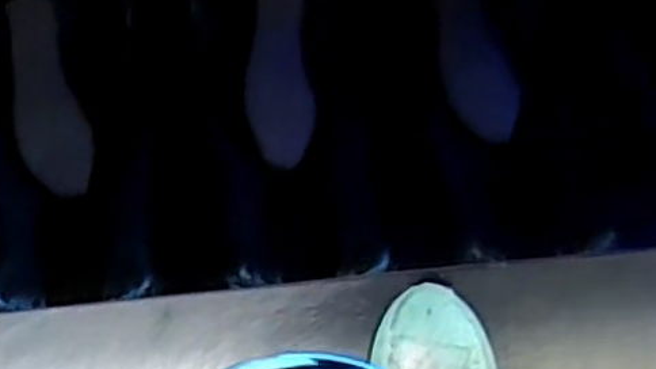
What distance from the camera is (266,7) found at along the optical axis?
2.568ft

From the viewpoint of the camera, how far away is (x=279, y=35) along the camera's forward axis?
0.783 metres

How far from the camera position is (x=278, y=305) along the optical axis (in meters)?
0.623

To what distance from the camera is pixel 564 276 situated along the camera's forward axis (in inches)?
25.90

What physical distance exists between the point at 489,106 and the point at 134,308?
1.198ft

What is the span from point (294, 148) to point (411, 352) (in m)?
0.241

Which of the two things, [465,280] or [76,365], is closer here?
[76,365]

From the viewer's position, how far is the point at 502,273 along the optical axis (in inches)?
26.33

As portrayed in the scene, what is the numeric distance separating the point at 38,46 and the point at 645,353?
539mm

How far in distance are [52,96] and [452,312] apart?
37.7 centimetres

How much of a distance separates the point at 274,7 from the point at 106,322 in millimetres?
342

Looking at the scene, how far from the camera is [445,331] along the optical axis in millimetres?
606

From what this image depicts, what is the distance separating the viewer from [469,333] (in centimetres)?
60.8

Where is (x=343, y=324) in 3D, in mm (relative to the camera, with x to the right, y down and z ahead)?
(10, 100, 612)

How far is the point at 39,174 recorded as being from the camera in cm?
70.0

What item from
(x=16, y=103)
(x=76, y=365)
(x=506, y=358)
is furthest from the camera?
(x=16, y=103)

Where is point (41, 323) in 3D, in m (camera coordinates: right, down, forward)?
(-0.201, 0.097, 0.575)

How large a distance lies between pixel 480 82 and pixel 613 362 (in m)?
0.275

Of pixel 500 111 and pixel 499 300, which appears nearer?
pixel 499 300

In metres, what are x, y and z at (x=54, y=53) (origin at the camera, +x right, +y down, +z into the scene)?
(-0.238, -0.116, 0.731)

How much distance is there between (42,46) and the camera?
730 millimetres

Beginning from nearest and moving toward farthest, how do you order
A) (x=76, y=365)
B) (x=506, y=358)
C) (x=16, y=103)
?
(x=76, y=365) < (x=506, y=358) < (x=16, y=103)

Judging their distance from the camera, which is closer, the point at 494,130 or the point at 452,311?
the point at 452,311
